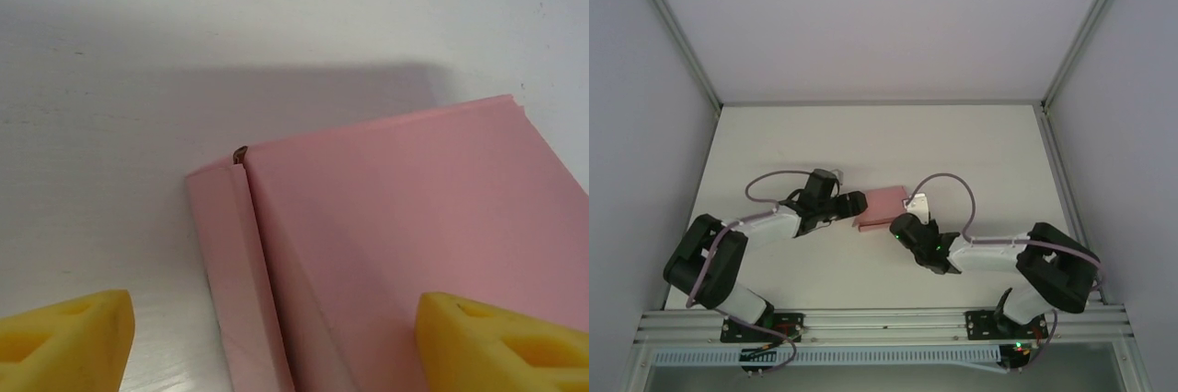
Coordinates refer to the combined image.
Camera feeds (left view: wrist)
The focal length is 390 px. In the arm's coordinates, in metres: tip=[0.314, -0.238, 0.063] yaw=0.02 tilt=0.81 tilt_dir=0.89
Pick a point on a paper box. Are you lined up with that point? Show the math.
Paper box: pixel (401, 246)
Where the gripper would land if it went straight down: (256, 303)
Offset right in the image ≈ 0.033 m
Offset up in the image ≈ 0.014 m
Image right, in the arm's axes = (cos(yaw), sin(yaw)) = (cos(0.02), sin(0.02)) = (1.000, 0.020)
Image up, in the arm's axes = (-sin(yaw), cos(yaw)) = (-0.020, 1.000)
Move = offset right · image right + offset up · image up = 0.033 · (1.000, 0.020) + 0.014 · (-0.020, 1.000) = (0.033, 0.015) m
Target = tip + move = (0.314, -0.238) + (0.033, 0.015) = (0.347, -0.223) m
Distance to move = √(0.033² + 0.015²) = 0.036 m
Lined up (within 0.02 m)? 0.036 ≥ 0.02, so no
